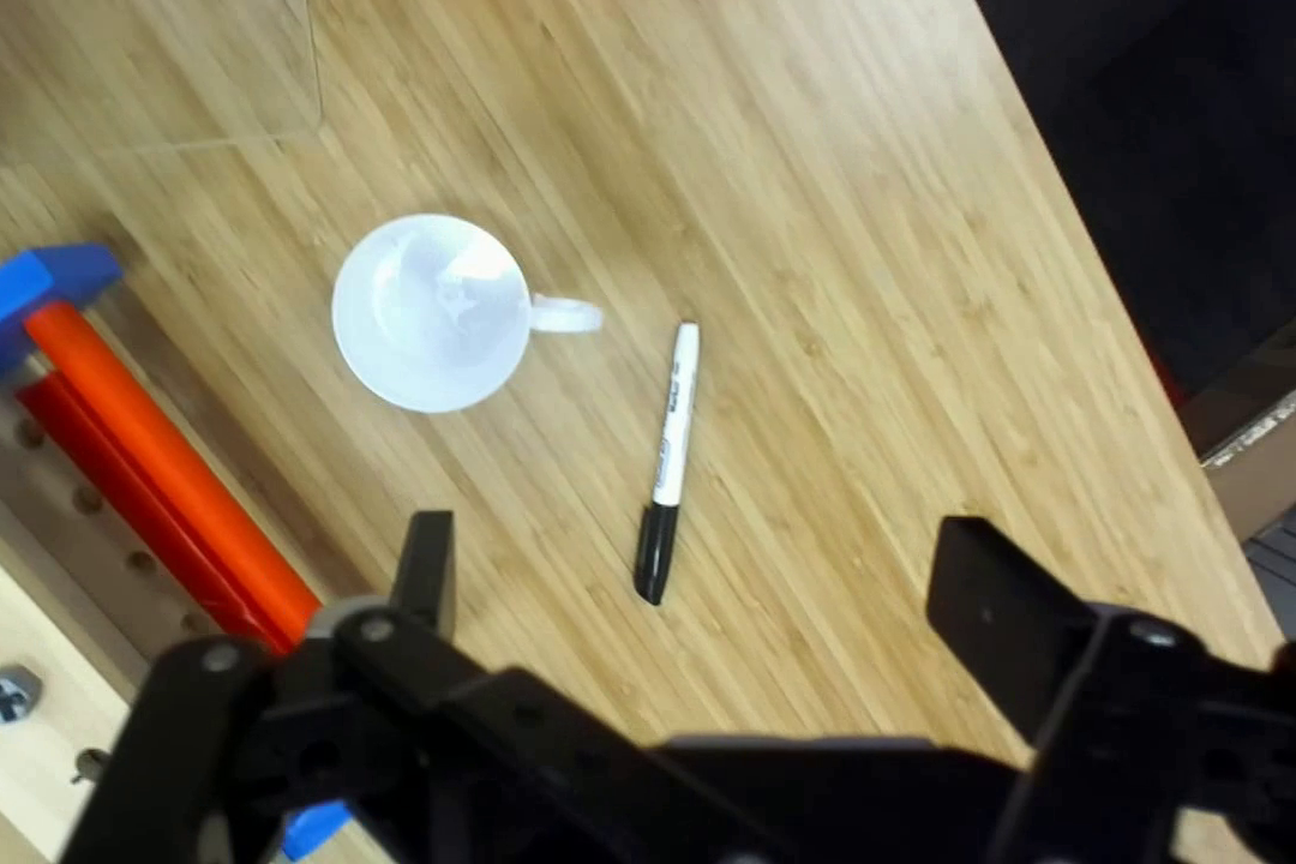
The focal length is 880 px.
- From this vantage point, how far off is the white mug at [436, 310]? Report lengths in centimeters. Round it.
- 33 centimeters or so.
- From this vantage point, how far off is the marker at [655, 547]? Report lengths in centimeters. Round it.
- 43 centimeters or so.
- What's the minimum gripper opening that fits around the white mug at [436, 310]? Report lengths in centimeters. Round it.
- The white mug at [436, 310]: about 7 centimeters.
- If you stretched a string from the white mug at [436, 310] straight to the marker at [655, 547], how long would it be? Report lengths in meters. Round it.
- 0.17 meters or so.
